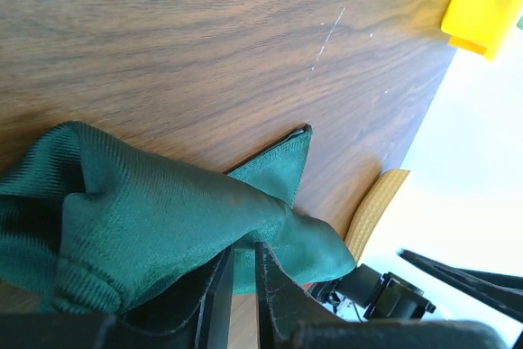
Do you know how far the fingertips are from the green cloth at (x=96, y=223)? Roughly is fine.
Answer:
0.08 meters
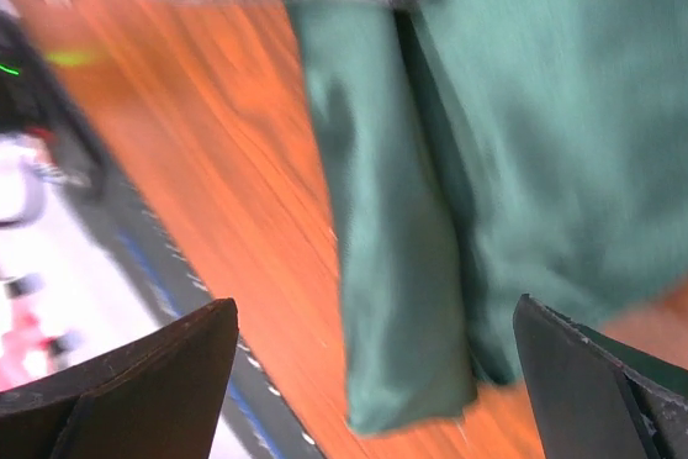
Do you know how far the fingertips are from the green cloth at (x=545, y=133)? Roughly is fine.
Answer:
0.07 meters
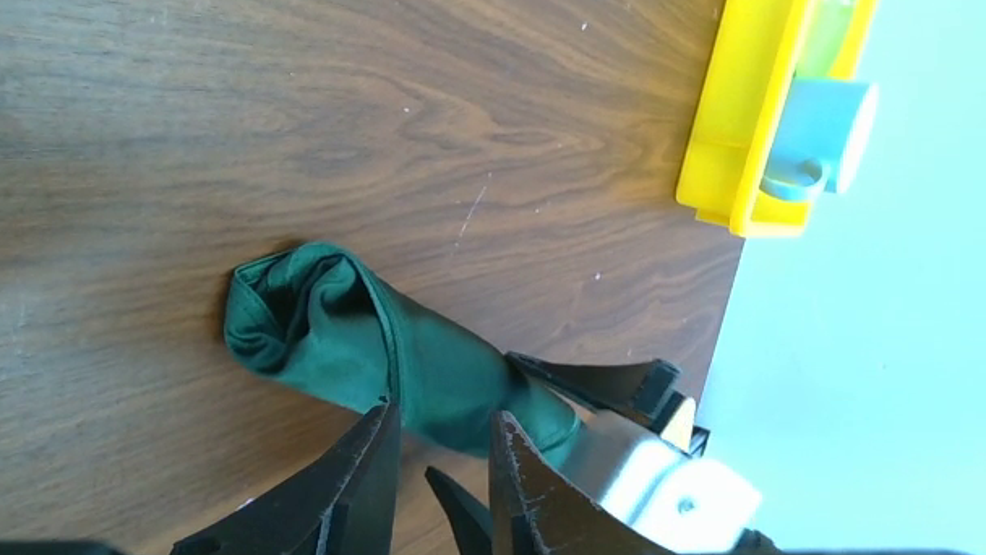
Do you know how far the fingertips are from the green cloth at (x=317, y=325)? Roughly is fine.
Answer:
0.08 meters
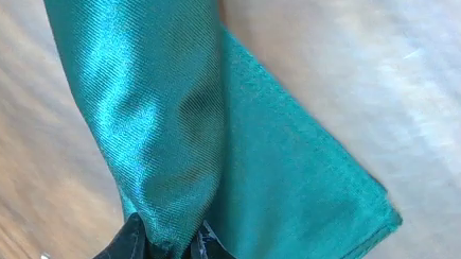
Do you know how far the fingertips are from the green cloth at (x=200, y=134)? Roughly is fine.
Answer:
0.04 meters
